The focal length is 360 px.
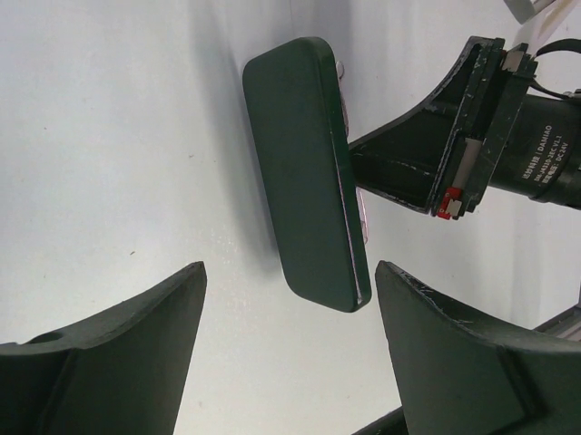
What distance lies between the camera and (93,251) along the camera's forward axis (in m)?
0.205

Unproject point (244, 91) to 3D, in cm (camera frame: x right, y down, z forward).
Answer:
(-3.2, -8.3, 22.9)

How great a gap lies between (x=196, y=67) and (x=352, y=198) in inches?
5.15

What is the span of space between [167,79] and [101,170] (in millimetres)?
69

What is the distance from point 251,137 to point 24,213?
142mm

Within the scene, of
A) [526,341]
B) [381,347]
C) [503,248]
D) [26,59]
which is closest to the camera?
[526,341]

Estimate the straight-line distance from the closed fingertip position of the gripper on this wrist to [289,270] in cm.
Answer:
10.7

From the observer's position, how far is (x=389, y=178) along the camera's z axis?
0.226m

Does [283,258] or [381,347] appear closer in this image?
[283,258]

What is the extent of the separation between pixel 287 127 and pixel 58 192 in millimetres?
132

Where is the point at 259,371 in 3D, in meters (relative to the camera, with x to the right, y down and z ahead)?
(-0.027, 0.119, 0.279)

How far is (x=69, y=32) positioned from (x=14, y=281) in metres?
0.135

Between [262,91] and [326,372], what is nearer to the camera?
[262,91]

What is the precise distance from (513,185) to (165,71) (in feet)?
0.718

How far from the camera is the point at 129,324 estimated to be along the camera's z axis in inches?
3.27

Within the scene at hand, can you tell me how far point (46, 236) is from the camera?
0.191m

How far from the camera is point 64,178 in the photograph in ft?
0.631

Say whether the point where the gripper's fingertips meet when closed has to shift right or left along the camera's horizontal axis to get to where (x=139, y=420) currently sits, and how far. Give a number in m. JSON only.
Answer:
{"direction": "left", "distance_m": 0.036}

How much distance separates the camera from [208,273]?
0.246 meters

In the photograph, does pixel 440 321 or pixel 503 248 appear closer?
pixel 440 321

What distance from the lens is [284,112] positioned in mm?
206

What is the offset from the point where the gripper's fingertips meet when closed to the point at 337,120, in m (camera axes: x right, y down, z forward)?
(0.025, -0.071, 0.039)

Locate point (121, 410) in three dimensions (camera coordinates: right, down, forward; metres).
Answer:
(-0.038, 0.042, 0.077)

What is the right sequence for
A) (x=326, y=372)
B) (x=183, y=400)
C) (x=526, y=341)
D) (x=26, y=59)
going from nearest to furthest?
1. (x=526, y=341)
2. (x=26, y=59)
3. (x=183, y=400)
4. (x=326, y=372)

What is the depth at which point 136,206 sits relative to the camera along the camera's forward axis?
215mm

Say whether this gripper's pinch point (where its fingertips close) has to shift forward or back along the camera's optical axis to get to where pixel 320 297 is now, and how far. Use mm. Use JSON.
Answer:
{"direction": "forward", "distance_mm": 86}

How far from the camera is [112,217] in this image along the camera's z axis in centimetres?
20.8
